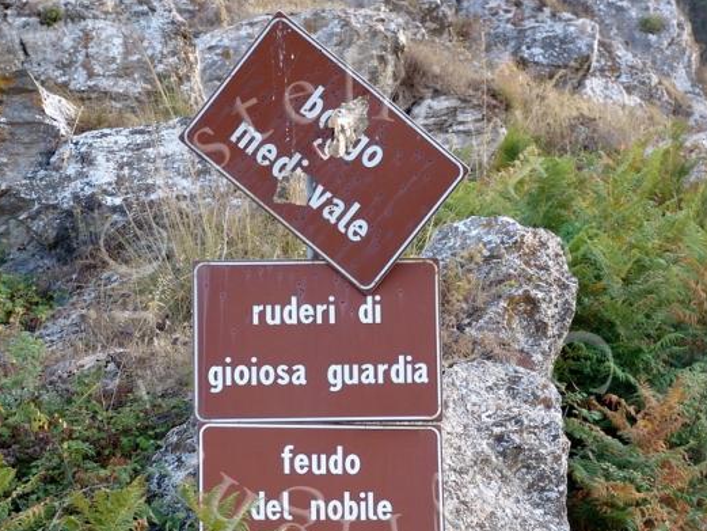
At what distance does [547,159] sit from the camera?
9162 mm

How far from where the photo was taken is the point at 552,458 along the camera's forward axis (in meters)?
6.00

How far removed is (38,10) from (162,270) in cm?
425

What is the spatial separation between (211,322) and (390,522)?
3.14ft

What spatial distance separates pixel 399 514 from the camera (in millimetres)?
4724

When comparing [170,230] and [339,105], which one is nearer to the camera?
[339,105]

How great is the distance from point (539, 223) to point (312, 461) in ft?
13.8

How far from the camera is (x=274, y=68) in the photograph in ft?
16.2

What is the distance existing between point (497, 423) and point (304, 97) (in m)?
1.92

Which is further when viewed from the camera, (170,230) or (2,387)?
(170,230)

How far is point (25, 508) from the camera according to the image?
5.65 metres

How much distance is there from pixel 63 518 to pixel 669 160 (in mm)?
6859

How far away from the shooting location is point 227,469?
187 inches

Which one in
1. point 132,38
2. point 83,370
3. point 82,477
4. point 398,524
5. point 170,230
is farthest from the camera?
point 132,38

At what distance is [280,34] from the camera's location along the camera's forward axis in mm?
4945

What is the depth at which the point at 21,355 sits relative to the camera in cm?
647

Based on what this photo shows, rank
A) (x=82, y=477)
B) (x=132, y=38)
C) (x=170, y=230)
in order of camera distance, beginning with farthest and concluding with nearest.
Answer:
(x=132, y=38) → (x=170, y=230) → (x=82, y=477)

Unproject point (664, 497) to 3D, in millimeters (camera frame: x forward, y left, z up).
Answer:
(6361, -1462, -1091)

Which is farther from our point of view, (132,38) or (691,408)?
(132,38)

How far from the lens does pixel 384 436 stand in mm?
4781

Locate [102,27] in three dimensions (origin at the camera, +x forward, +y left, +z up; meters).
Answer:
(11.61, 2.13, 2.01)

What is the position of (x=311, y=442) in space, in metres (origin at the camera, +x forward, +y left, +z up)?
(4.76, 0.15, -0.62)

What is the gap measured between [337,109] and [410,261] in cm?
62
